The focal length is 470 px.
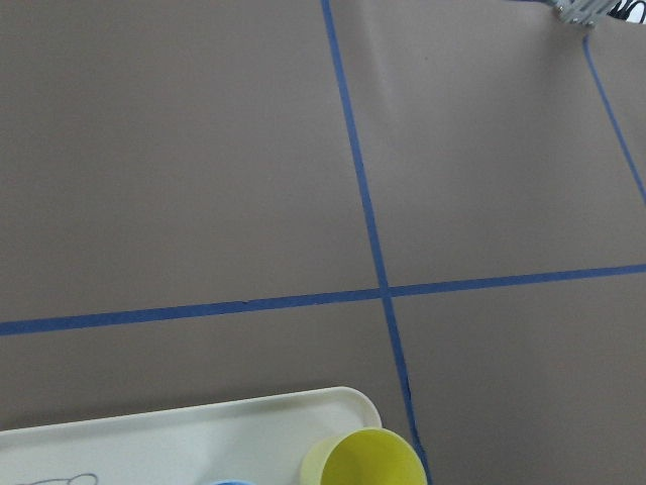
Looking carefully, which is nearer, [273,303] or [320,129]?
[273,303]

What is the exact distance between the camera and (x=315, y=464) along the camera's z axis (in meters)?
0.33

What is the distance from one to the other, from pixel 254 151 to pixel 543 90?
15.89 inches

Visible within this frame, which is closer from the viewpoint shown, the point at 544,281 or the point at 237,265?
the point at 237,265

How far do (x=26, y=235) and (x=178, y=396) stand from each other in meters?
0.17

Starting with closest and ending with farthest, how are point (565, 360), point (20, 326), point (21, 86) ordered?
point (20, 326), point (21, 86), point (565, 360)

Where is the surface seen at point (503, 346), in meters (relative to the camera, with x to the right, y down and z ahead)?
(0.178, 0.100, 0.467)

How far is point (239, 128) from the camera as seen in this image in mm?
458

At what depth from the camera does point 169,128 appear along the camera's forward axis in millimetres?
435

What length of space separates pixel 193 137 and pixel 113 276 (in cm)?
14.7

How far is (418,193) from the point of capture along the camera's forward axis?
497 mm

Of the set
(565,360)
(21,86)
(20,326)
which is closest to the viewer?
(20,326)

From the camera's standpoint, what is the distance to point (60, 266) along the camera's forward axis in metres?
0.37

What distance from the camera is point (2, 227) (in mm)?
365

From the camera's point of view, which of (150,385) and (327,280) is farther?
(327,280)

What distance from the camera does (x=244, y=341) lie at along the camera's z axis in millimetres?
393

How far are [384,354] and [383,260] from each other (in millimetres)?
90

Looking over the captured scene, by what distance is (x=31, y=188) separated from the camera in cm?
38.1

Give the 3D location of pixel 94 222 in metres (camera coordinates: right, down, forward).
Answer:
(-0.189, -0.019, 0.388)

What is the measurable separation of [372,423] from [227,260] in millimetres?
187

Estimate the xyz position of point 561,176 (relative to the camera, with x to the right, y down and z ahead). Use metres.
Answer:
(0.290, -0.084, 0.571)

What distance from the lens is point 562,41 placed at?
26.05 inches

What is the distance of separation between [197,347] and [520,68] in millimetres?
532
